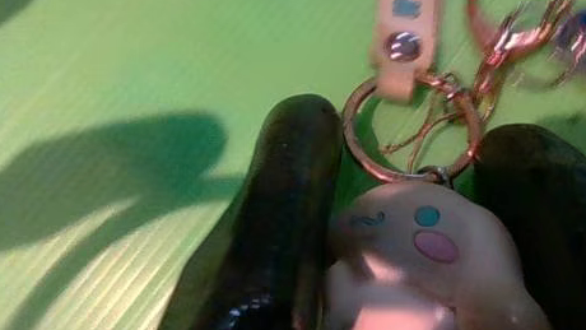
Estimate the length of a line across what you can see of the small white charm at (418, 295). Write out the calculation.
Real span: about 3.0 cm
Edge pixels: (327, 289), (537, 303)
Span in pixels = sqrt((537 - 327)^2 + (303 - 289)^2) = 210 px
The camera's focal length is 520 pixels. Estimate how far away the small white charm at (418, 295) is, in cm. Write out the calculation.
Distance from the camera = focal length * real span / span in pixels = 520 * 3.0 / 210 = 7.4 cm
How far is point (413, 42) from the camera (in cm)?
10.7
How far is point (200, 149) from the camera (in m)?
0.116
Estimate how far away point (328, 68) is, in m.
0.117
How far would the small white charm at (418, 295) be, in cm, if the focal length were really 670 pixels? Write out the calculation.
Distance from the camera = focal length * real span / span in pixels = 670 * 3.0 / 210 = 9.6 cm
